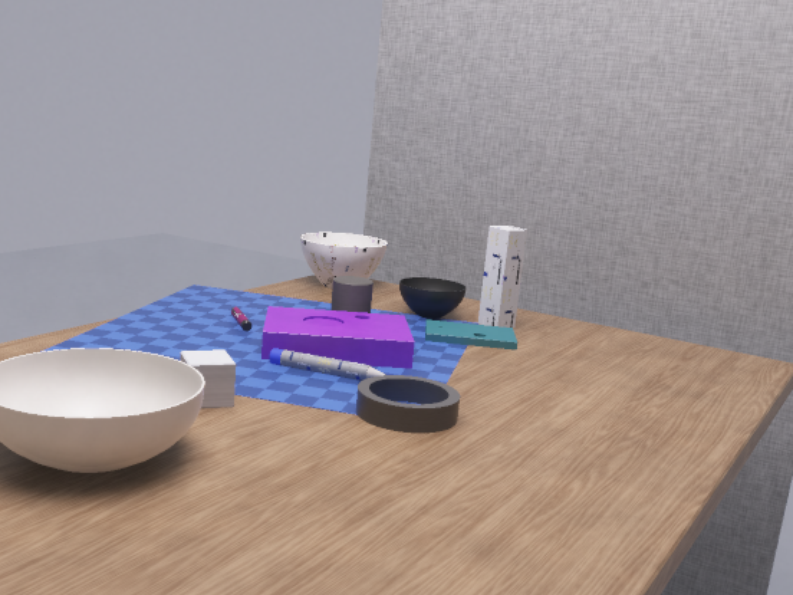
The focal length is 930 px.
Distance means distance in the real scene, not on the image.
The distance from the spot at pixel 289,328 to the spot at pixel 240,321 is 12 centimetres.
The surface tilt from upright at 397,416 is 0°.
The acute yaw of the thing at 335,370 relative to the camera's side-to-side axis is 18°.
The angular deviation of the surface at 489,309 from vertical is 0°.
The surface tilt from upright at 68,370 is 13°.
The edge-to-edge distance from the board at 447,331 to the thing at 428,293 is 3 centimetres.
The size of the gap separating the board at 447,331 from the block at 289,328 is 3 centimetres.
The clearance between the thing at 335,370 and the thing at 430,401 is 4 centimetres.
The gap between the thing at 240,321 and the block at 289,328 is 2 centimetres.
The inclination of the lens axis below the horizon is 12°.
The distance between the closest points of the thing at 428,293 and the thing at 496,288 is 2 centimetres.
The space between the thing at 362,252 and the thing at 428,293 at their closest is 9 centimetres.
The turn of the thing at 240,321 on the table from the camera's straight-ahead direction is 22°.
